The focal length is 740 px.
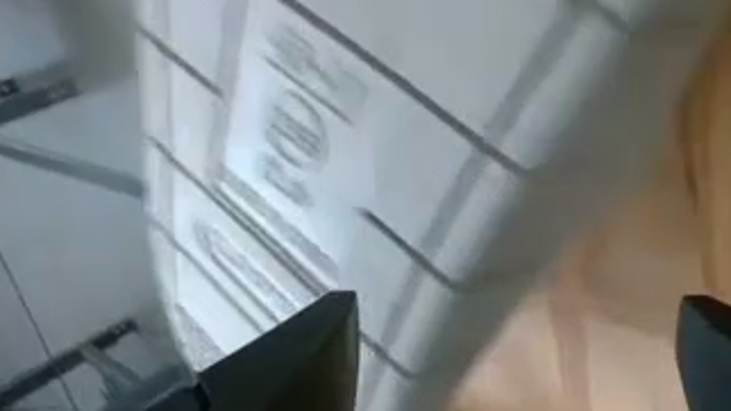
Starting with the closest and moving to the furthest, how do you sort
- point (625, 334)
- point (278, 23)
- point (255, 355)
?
point (255, 355), point (278, 23), point (625, 334)

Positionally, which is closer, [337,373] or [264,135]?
[337,373]

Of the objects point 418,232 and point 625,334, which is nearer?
point 418,232

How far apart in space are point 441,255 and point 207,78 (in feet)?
0.17

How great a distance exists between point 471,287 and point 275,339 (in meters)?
0.04

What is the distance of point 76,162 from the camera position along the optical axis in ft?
9.52

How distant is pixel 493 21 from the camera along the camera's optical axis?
8.7 cm

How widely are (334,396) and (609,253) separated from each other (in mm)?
92

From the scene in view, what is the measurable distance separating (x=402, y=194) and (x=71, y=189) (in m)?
3.14

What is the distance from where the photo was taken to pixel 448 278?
110 mm

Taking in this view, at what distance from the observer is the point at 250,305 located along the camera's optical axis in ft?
0.50

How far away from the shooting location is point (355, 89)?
0.11 m

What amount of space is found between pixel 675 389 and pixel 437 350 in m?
0.07

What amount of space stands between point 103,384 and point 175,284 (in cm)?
334.9

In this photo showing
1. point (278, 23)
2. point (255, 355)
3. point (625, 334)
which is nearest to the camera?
point (255, 355)

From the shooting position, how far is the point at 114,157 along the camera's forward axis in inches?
103.65

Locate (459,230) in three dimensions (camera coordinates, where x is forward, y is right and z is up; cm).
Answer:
(10.4, 1.4, -0.4)

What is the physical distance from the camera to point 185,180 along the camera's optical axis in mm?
150

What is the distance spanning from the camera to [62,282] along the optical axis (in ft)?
12.22

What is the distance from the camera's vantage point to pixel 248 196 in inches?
5.37

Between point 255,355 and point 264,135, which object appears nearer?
point 255,355

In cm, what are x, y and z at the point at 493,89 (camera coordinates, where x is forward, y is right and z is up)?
(9.1, 1.6, 1.4)

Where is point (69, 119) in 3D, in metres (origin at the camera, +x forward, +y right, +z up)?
(2.766, -1.048, 0.310)
